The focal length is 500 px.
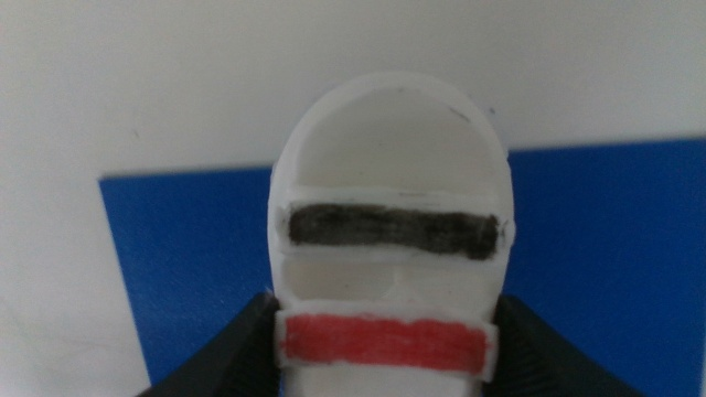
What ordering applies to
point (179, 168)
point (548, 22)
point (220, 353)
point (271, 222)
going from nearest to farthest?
point (220, 353)
point (271, 222)
point (548, 22)
point (179, 168)

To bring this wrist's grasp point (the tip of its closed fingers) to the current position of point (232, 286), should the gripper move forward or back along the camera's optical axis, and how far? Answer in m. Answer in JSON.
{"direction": "forward", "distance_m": 0.053}

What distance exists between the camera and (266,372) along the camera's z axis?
0.339ft

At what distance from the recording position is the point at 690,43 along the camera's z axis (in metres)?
0.131

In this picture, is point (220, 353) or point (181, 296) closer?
point (220, 353)

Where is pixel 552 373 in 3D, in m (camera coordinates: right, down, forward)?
(0.034, 0.030, 0.085)

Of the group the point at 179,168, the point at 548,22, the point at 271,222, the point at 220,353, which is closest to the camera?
the point at 220,353

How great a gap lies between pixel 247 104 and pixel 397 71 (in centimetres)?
4.7

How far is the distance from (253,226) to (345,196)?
0.213 feet

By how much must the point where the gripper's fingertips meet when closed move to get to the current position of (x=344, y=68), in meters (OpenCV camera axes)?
(-0.009, -0.069, 0.026)

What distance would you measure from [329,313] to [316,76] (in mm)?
73

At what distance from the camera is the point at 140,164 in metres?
0.165

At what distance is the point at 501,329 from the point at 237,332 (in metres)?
0.054

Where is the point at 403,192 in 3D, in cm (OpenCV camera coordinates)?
(1.1, -0.1, 10.8)

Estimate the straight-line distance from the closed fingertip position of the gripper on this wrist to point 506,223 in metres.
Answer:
0.056

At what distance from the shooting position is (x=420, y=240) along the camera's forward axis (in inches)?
4.22

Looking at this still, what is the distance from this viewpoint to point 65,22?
154mm

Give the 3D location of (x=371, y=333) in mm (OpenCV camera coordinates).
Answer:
(4, 28, 103)

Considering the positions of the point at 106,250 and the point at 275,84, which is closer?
the point at 275,84

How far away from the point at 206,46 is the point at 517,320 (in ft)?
0.374

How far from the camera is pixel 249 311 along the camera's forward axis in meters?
0.104

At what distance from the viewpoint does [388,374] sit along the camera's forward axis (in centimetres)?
10.4

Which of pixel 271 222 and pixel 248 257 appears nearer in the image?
pixel 271 222

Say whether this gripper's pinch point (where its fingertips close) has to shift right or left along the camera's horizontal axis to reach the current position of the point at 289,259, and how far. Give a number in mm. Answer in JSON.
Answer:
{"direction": "left", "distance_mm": 20}

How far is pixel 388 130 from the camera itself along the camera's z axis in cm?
11.0

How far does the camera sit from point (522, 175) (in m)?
0.148

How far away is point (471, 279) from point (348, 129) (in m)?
0.043
